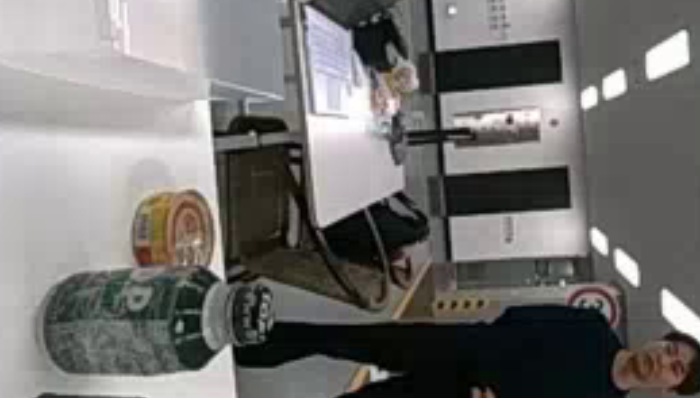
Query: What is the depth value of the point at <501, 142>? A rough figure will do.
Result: 7.1 meters
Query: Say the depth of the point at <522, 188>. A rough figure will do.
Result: 7.3 meters
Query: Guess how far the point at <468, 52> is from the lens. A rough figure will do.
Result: 6.9 meters
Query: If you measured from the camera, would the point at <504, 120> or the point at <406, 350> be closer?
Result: The point at <406, 350>
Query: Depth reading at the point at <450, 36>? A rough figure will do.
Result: 6.8 meters
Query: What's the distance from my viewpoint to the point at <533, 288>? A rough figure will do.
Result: 7.6 meters
